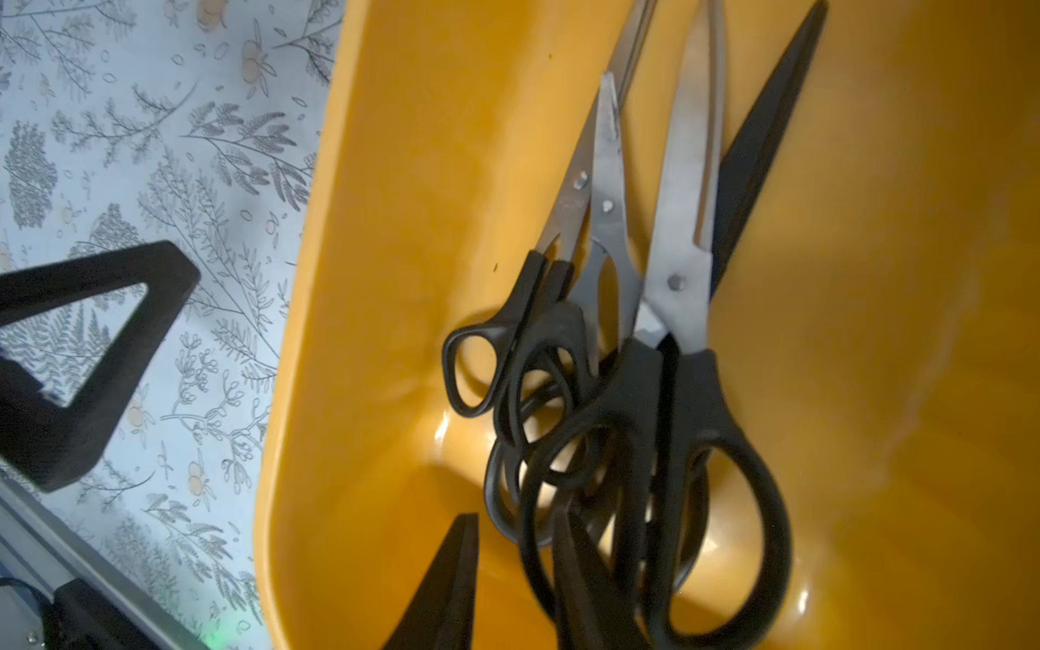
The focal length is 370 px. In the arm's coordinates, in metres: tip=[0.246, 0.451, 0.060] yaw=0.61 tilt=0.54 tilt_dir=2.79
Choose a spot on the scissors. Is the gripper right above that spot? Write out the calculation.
Scissors: at (676, 316)
Spot straight below the gripper: (518, 530)
Gap right in the image ≈ 0.039 m
Gap up in the image ≈ 0.054 m
Image right, in the arm's axes = (cos(yaw), sin(yaw)) = (cos(0.61), sin(0.61)) = (0.820, 0.573)
Image up, in the arm's axes = (-sin(yaw), cos(yaw)) = (-0.573, 0.820)
Move = gap right × image right + gap up × image up = 0.039 × (0.820, 0.573) + 0.054 × (-0.573, 0.820) = (0.001, 0.067) m
Goal = tip + move = (0.246, 0.451) + (0.001, 0.067) = (0.247, 0.518) m
Length of the move = √(0.001² + 0.067²) = 0.067 m
Lined up (within 0.02 m)? 0.067 ≥ 0.02, so no
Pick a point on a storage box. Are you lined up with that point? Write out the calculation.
Storage box: at (393, 226)
Spot straight below the gripper: (518, 530)
Gap right in the image ≈ -0.034 m
Gap up in the image ≈ 0.075 m
Image right, in the arm's axes = (cos(yaw), sin(yaw)) = (cos(0.61), sin(0.61)) = (0.820, 0.573)
Image up, in the arm's axes = (-sin(yaw), cos(yaw)) = (-0.573, 0.820)
Move = gap right × image right + gap up × image up = -0.034 × (0.820, 0.573) + 0.075 × (-0.573, 0.820) = (-0.071, 0.042) m
Goal = tip + move = (0.246, 0.451) + (-0.071, 0.042) = (0.175, 0.493) m
Length of the move = √((-0.071)² + 0.042²) = 0.082 m
Lined up (within 0.02 m)? 0.082 ≥ 0.02, so no
